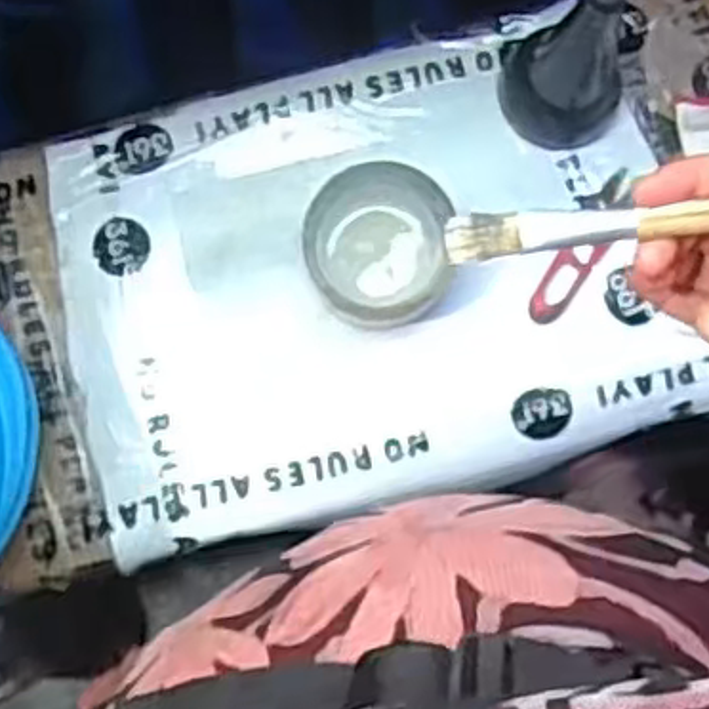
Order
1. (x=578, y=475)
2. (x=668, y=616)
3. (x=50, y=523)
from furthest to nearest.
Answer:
1. (x=578, y=475)
2. (x=50, y=523)
3. (x=668, y=616)

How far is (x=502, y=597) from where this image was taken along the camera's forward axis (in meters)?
0.354

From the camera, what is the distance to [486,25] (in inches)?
26.04

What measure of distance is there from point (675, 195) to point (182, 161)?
341mm

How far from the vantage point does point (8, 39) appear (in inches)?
28.14

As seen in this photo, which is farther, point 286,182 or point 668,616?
point 286,182

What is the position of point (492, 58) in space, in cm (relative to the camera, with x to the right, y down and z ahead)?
(8.2, -17.5, 65.8)

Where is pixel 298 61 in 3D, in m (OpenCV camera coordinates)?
(-0.038, -0.198, 0.756)

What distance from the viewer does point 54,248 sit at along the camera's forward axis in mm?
652

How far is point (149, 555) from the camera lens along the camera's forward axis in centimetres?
63.2

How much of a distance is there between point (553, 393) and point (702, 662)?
0.303 metres

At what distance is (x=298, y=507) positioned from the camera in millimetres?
630

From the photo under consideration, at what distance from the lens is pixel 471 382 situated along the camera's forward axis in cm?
63.7

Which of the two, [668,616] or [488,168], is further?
[488,168]

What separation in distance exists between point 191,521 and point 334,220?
18.2 centimetres

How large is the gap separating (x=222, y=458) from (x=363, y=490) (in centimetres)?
8.0

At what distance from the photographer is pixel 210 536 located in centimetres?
63.0

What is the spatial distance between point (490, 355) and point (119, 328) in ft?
0.687

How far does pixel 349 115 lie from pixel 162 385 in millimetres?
189

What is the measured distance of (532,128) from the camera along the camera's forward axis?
659 millimetres

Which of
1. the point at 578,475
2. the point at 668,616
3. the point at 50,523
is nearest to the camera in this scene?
the point at 668,616

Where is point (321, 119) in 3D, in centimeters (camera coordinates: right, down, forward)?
(-2.0, -13.7, 65.4)
